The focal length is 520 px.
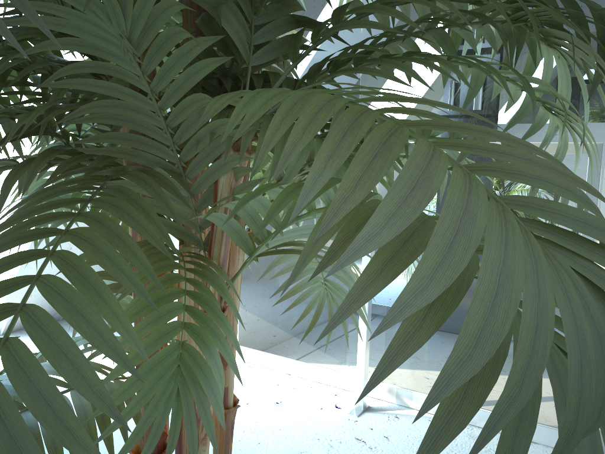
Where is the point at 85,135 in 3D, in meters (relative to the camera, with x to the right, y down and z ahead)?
(-0.29, -0.12, 0.71)

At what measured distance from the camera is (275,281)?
6.52 feet

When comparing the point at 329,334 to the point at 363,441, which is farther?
the point at 363,441

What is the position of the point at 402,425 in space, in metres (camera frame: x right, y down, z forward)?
(0.31, 0.61, 1.61)

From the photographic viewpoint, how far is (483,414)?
5.26 ft

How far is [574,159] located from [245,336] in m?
1.32

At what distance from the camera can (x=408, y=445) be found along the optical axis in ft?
4.89

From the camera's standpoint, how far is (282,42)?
51cm

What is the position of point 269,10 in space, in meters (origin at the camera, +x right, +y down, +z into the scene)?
(-0.03, -0.21, 0.51)

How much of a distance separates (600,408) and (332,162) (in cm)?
13

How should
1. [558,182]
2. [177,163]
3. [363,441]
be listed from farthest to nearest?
[363,441], [177,163], [558,182]

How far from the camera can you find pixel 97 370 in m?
0.57

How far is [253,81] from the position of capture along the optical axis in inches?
22.6

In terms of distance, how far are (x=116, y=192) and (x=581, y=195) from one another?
357mm

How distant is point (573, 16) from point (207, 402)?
0.50m

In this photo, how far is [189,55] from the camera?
0.40 metres

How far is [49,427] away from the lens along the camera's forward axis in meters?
0.28

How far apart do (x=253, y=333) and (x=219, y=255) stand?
1.59 meters

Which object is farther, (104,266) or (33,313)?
(104,266)

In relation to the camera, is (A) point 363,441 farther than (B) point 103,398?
Yes

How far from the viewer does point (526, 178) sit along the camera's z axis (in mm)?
217

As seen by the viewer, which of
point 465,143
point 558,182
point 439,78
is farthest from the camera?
point 439,78

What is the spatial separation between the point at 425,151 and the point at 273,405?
162cm
